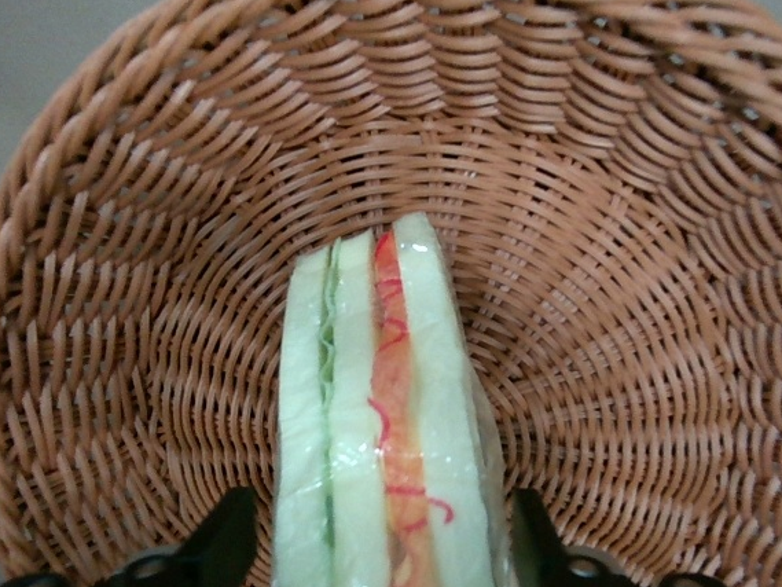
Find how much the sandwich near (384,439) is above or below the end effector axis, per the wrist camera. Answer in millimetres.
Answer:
Up by 34 millimetres
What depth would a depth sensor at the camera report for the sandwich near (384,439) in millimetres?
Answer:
124 millimetres
